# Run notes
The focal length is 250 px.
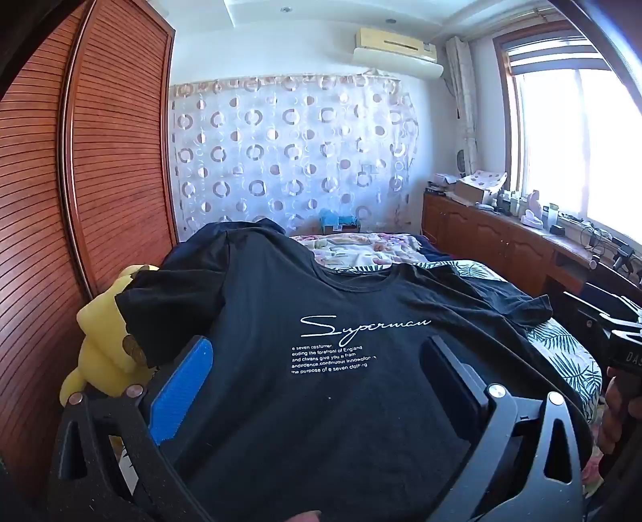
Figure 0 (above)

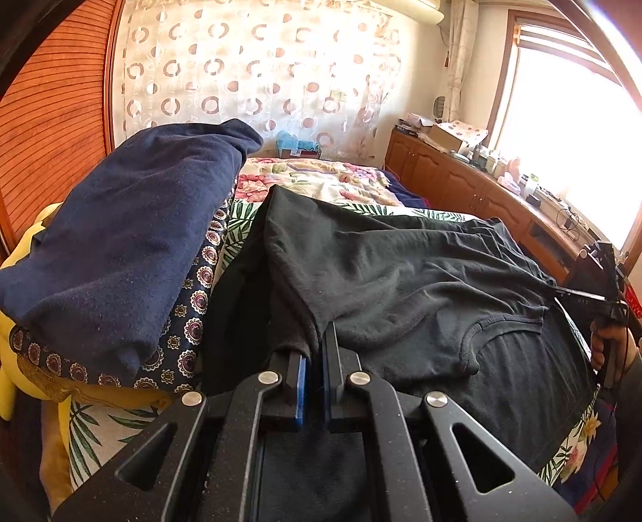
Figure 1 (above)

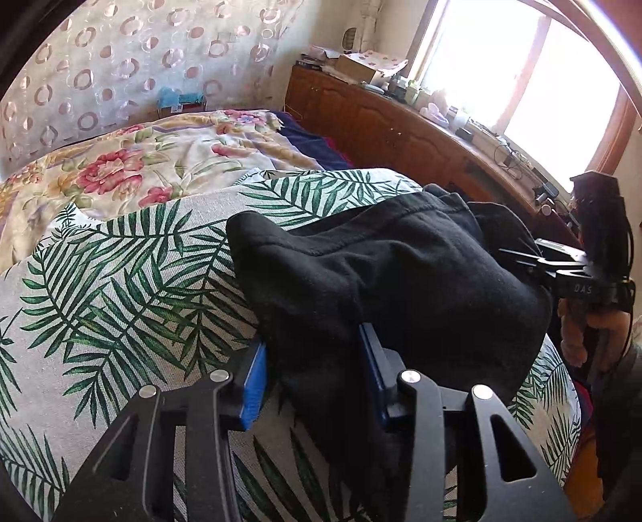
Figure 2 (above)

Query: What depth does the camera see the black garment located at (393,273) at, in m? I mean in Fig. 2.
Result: 0.13 metres
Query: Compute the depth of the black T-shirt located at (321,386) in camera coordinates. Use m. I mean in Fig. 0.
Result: 0.25 metres
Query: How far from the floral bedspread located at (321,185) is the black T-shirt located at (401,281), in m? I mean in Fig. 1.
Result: 0.91 metres
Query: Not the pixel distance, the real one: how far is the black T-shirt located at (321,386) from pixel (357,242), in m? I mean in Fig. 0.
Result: 1.23 metres
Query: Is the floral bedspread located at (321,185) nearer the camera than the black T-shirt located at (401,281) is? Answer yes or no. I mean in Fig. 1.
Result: no
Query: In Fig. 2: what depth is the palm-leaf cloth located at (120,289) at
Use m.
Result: 0.12 metres
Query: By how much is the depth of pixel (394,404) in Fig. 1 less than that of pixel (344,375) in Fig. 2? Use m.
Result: 0.04 metres
